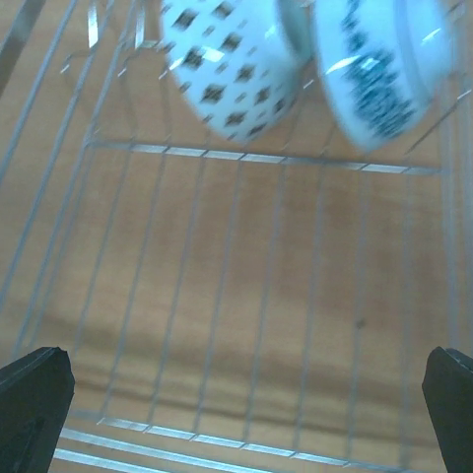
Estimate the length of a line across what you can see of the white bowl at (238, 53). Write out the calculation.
Real span ≈ 8.1 cm
Edge pixels: (171, 71), (301, 71)
Apparent span = 301 − 171 = 130 px
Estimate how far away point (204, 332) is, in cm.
27.6
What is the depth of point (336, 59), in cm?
21.2
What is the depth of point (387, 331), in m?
0.26
